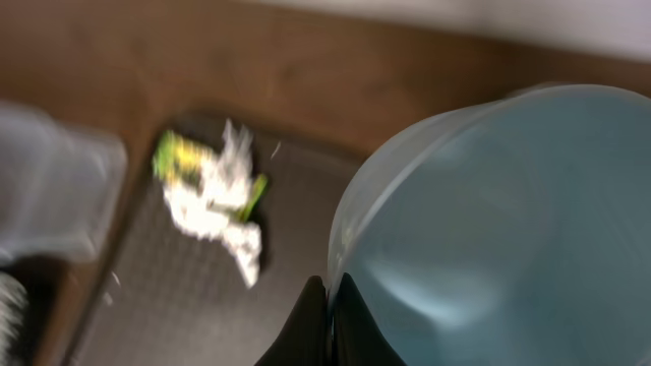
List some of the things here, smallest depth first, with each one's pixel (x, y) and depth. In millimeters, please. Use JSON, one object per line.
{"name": "crumpled white wrapper", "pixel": [226, 177], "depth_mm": 353}
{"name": "dark gray tray", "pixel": [166, 297], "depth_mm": 369}
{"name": "clear plastic container", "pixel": [60, 187], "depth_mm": 394}

